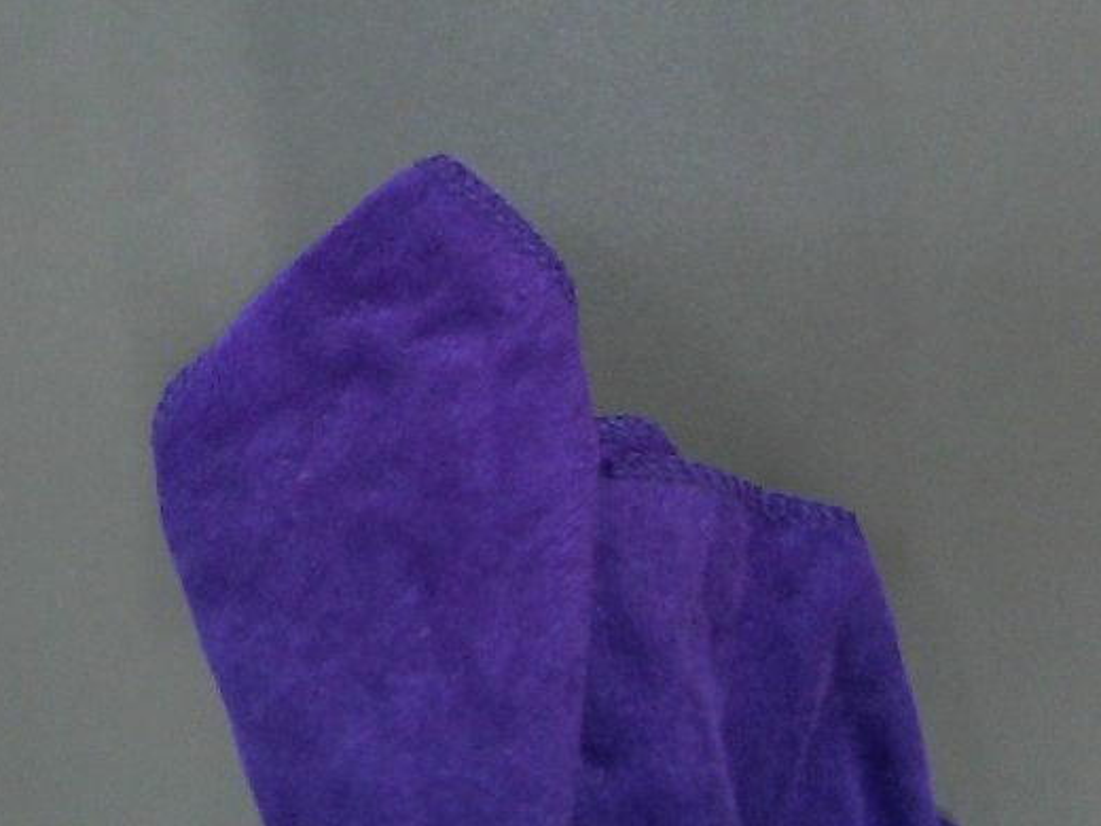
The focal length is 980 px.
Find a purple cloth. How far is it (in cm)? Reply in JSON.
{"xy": [564, 683], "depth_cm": 15.1}
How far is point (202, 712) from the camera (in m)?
0.213
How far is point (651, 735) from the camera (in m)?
0.155
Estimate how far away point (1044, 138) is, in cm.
19.1
